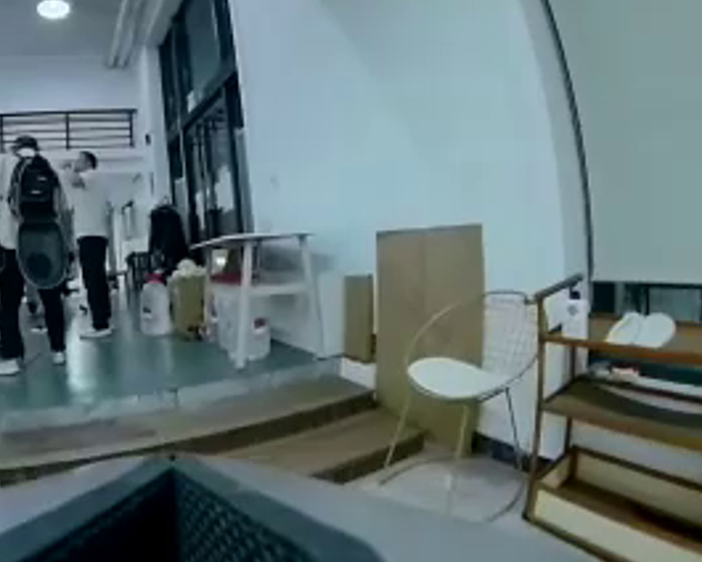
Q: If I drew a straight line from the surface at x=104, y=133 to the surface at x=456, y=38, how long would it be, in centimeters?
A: The distance is about 485.9 centimeters.
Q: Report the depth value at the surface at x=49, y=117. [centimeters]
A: The camera is 399.6 centimeters from the surface at x=49, y=117.
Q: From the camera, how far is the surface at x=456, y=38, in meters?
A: Estimated at 1.680 meters.
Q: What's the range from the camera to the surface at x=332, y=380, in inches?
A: Maybe 90.3 inches.
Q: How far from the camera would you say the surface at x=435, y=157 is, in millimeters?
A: Roughly 1902 millimeters from the viewpoint.
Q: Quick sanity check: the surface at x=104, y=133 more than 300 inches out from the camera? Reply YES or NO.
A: NO
